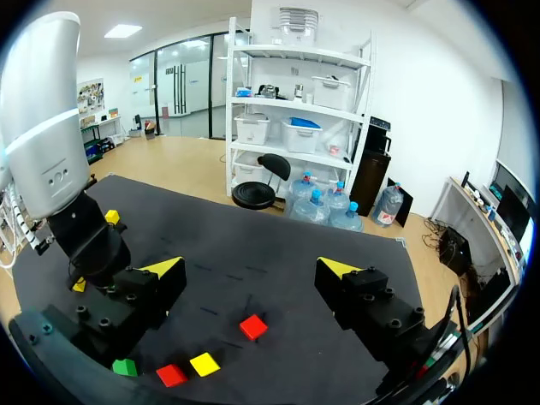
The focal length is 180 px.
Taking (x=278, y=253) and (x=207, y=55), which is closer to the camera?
(x=278, y=253)

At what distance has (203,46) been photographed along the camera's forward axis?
2269 mm

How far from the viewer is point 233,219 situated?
0.459 m

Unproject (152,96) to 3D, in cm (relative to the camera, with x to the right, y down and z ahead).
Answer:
(-262.3, -241.7, 293.8)

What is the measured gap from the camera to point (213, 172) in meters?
2.244

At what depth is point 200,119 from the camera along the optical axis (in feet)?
10.510

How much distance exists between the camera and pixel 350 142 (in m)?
1.627

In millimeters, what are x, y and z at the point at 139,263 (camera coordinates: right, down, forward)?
(-278, 135, 299)

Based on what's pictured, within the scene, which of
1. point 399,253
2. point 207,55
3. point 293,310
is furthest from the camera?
point 207,55

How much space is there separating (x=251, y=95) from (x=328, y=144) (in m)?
0.909

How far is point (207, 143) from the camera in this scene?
10.390 feet

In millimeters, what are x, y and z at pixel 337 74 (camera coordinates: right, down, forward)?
(684, -1228, 1337)

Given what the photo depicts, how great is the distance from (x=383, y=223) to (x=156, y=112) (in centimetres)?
463.4

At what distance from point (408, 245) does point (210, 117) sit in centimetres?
373.5

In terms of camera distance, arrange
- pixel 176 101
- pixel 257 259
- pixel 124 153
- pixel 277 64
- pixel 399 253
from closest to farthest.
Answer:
pixel 257 259 < pixel 399 253 < pixel 277 64 < pixel 124 153 < pixel 176 101

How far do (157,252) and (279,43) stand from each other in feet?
4.884

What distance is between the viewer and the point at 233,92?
1.295 meters

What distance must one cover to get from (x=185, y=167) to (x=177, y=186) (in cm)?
50.1

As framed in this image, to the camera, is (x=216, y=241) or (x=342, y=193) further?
(x=342, y=193)

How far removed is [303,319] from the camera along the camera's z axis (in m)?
0.264

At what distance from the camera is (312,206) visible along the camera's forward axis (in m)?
1.176

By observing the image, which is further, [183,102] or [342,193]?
[183,102]

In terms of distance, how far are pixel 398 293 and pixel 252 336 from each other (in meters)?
0.334
